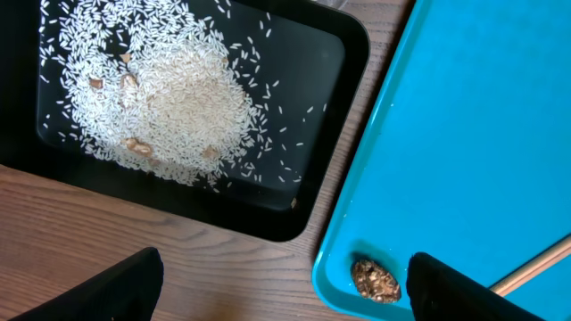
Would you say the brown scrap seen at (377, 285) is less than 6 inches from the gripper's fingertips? No
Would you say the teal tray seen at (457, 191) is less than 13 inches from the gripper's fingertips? Yes
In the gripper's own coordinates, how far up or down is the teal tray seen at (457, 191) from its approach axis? 2.9 inches down
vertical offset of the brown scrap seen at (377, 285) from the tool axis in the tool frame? 6.2 inches down
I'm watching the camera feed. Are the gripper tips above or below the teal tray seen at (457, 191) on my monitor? Below
